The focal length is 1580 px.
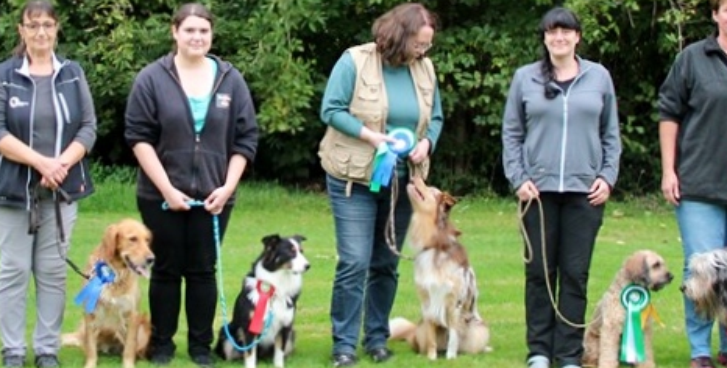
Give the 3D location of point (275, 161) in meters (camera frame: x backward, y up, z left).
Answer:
(-17.04, 0.24, 0.95)

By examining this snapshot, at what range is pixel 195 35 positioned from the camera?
7.07 metres

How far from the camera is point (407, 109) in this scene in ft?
24.0

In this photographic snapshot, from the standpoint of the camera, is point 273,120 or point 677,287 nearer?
point 677,287

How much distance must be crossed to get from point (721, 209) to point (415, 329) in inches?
63.8

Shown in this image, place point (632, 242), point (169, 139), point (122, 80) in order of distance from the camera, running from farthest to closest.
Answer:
point (122, 80) → point (632, 242) → point (169, 139)

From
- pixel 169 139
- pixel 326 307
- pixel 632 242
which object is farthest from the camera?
pixel 632 242

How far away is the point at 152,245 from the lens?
23.8ft

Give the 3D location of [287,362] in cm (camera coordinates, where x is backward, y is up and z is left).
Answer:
(-757, -85, 36)

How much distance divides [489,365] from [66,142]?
2252 millimetres

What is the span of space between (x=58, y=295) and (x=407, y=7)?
210 cm

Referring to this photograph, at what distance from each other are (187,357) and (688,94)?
8.76 ft

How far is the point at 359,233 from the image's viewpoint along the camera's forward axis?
24.2 feet

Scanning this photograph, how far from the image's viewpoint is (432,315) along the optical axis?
775 centimetres

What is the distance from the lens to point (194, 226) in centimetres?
723

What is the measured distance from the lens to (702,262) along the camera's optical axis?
729 cm

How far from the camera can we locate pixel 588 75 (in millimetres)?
7261

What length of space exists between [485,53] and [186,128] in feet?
30.0

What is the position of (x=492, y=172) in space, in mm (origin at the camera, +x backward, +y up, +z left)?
(-17116, 129, -1377)

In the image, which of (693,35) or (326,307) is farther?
(693,35)

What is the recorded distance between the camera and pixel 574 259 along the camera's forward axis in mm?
7293

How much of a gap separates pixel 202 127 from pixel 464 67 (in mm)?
9065

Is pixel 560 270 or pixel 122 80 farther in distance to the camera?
pixel 122 80
